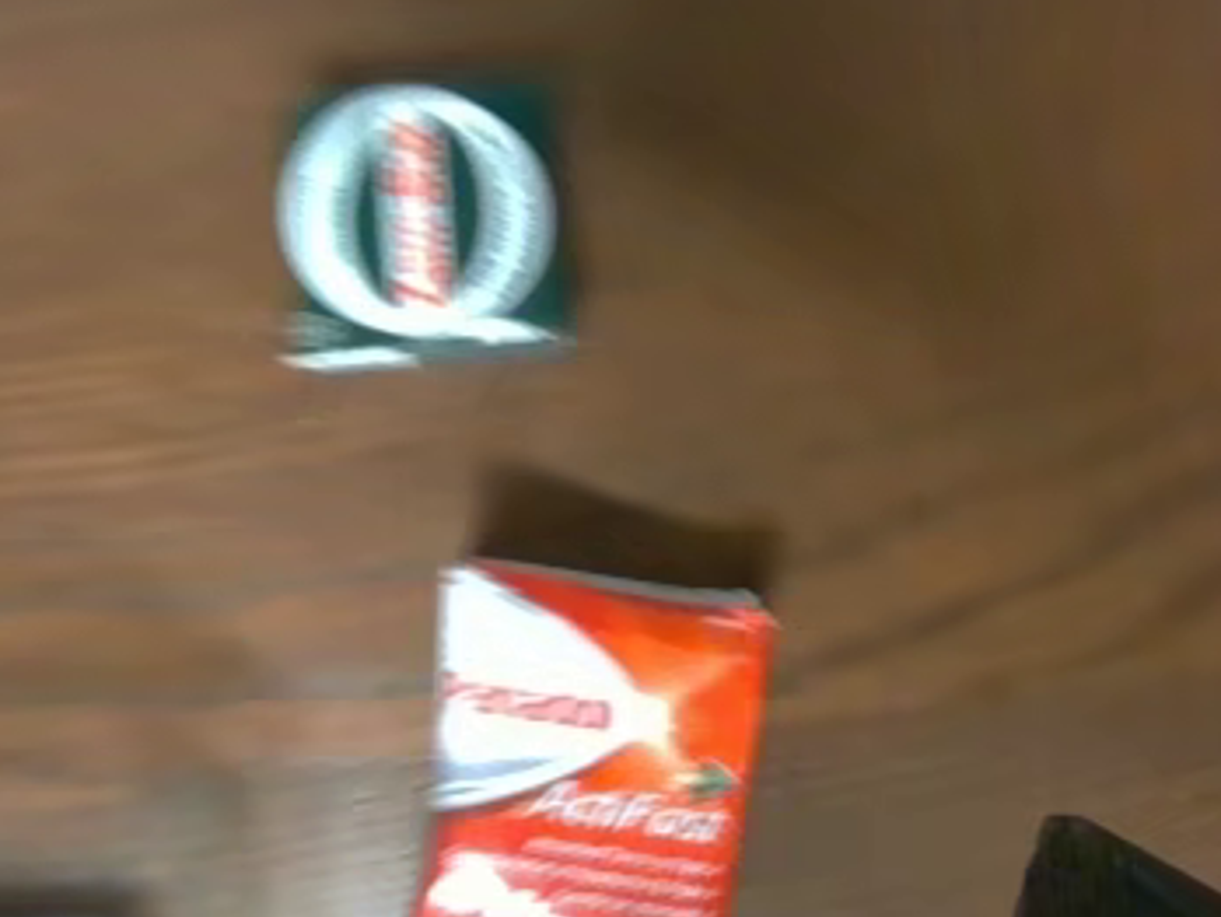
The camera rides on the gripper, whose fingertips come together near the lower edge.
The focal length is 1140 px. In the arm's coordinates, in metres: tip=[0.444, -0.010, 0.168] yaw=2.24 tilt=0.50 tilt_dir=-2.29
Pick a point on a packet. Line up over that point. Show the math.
Packet: pixel (600, 666)
Where the gripper would land: (524, 697)
Gap right in the image ≈ 0.016 m
Gap up in the image ≈ 0.007 m
Image right, in the arm's axes = (cos(yaw), sin(yaw)) = (cos(2.24), sin(2.24)) = (-0.620, 0.784)
Image up, in the arm's axes = (-sin(yaw), cos(yaw)) = (-0.784, -0.620)
Move = gap right × image right + gap up × image up = 0.016 × (-0.620, 0.784) + 0.007 × (-0.784, -0.620) = (-0.015, 0.008) m
Target = tip + move = (0.444, -0.010) + (-0.015, 0.008) = (0.429, -0.002) m
Distance to move = √((-0.015)² + 0.008²) = 0.017 m
Lined up to begin with (within 0.02 m)? 0.017 < 0.02, so yes
